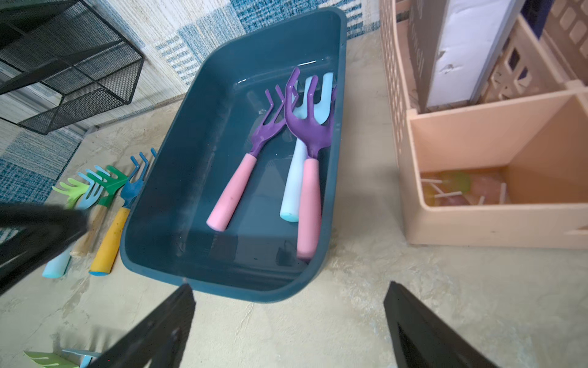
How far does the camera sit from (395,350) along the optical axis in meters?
0.090

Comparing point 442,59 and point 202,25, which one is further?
point 202,25

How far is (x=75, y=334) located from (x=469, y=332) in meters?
0.489

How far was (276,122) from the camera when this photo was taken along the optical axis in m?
0.322

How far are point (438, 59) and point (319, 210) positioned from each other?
6.77 inches

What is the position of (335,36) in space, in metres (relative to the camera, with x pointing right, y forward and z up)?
(0.065, 0.303, 0.201)

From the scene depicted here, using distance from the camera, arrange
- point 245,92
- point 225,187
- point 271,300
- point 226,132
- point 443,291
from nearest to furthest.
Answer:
point 271,300, point 443,291, point 225,187, point 226,132, point 245,92

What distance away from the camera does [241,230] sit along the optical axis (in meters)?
0.267

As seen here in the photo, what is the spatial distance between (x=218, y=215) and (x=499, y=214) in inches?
10.19

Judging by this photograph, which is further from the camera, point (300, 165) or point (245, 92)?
point (245, 92)

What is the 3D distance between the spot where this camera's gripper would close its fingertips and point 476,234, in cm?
14.1

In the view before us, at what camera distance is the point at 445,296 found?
17.1cm

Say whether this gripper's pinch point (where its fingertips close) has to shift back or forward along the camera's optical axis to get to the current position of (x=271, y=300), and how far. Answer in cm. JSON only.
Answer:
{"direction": "forward", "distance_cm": 5.2}

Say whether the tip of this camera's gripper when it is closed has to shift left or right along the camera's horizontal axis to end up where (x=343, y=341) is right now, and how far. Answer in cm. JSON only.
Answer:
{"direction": "right", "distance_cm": 4.6}

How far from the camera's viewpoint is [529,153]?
15.0cm

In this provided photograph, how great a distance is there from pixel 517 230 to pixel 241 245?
24.5cm

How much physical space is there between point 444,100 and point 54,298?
656 mm

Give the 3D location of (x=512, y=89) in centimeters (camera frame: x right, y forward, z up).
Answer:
(17.8, 16.5, 7.0)

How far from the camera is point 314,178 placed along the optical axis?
0.233 meters

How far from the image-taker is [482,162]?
17.8cm

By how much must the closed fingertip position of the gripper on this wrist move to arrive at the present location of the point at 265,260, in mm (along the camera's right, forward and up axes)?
(-29, 142, -32)

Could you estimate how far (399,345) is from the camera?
0.280ft

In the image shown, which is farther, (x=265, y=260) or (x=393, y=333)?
(x=265, y=260)

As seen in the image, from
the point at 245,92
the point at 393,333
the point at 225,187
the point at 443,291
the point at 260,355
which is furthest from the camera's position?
the point at 245,92

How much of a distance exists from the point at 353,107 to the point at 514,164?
181 mm

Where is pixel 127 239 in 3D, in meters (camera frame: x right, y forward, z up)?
(-0.186, 0.235, -0.060)

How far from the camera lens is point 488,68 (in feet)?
0.612
